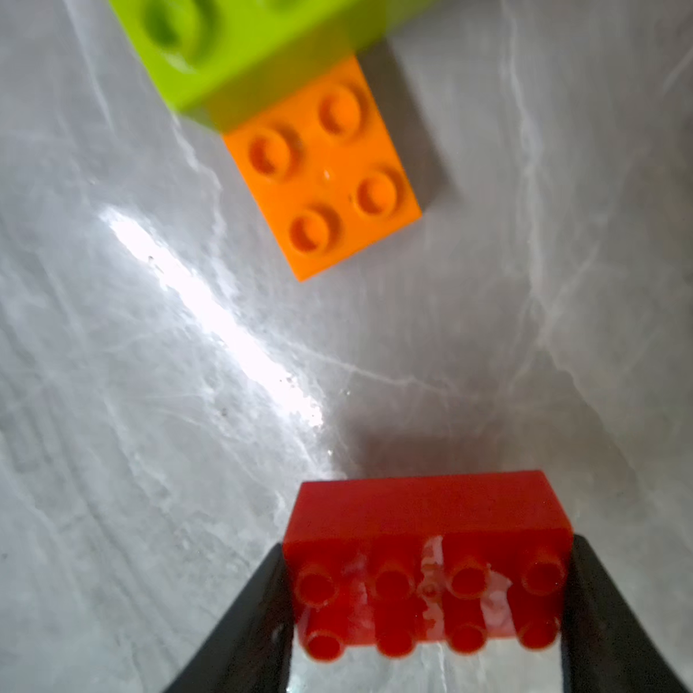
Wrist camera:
Is the green brick less than 200 millimeters away from the gripper tips or not? Return a boolean.
Answer: True
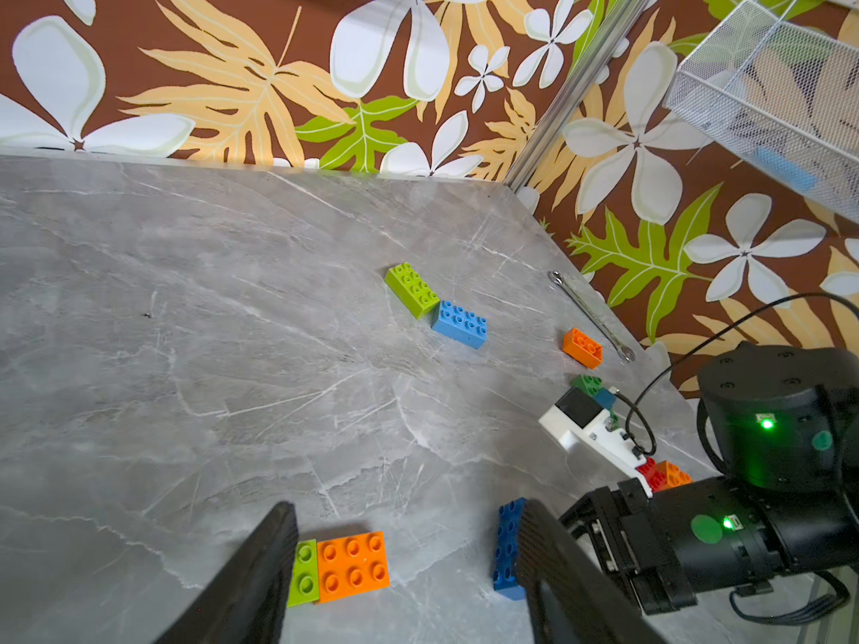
Is the orange lego brick at (350, 560) less than 80 millimeters away from the gripper tips or not? Return a boolean.
Answer: False
